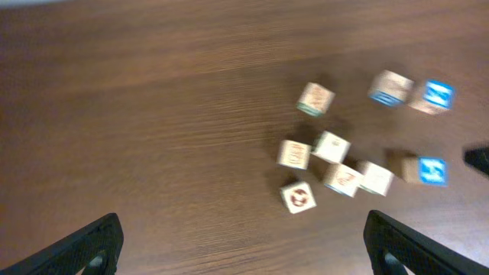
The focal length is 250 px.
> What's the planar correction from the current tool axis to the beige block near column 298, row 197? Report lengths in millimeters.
64 to the right / 122 down
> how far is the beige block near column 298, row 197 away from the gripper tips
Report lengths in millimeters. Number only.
215
